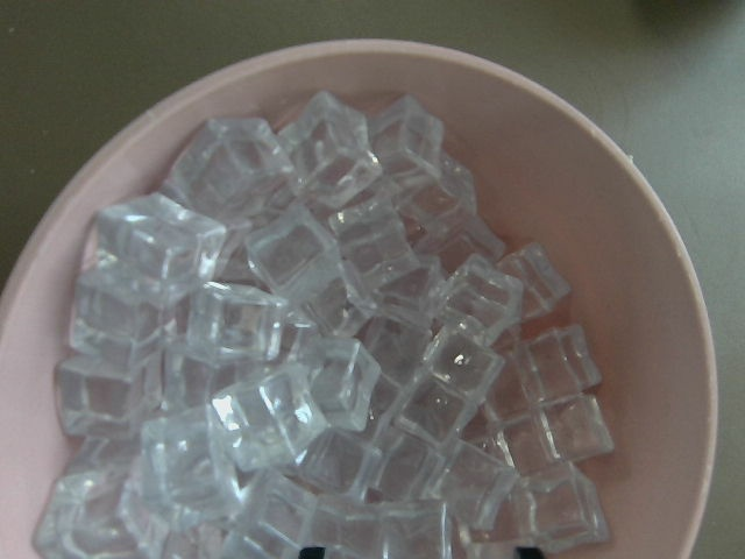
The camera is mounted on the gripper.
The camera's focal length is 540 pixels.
In reality, the ice @ (158, 243) is 34 mm wide.
The ice @ (158, 243) has a depth from the camera of 137 mm.
